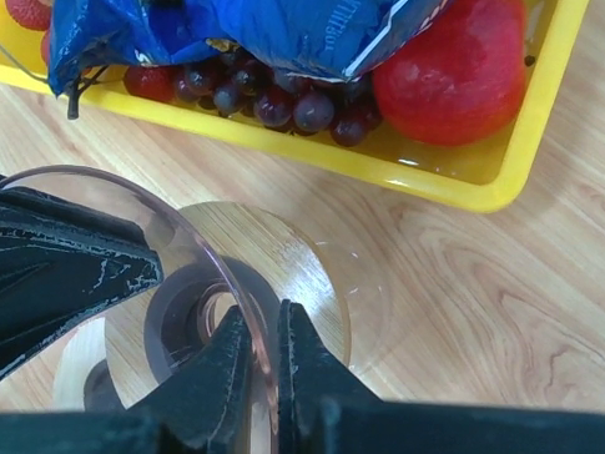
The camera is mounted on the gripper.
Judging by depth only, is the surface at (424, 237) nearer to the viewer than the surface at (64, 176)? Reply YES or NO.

NO

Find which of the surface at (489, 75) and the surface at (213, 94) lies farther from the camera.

surface at (213, 94)

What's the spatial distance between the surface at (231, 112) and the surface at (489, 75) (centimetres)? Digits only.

13.6

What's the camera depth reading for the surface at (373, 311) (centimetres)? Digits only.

30.6

